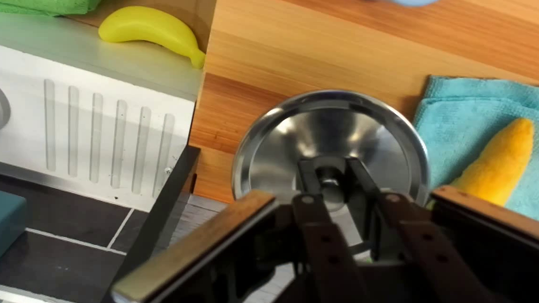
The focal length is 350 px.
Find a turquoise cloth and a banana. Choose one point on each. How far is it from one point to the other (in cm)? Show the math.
Turquoise cloth: at (468, 107), depth ≈ 23.5 cm
Banana: at (137, 22), depth ≈ 31.3 cm
Gap across the image ≈ 26.8 cm
Depth gap = 31.3 - 23.5 = 7.8 cm
Distance = √(gap across the image² + depth gap²) = √(26.8² + 7.8²) = 27.9 cm
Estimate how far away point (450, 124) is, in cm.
24.1
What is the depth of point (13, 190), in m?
0.30
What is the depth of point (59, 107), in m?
0.27
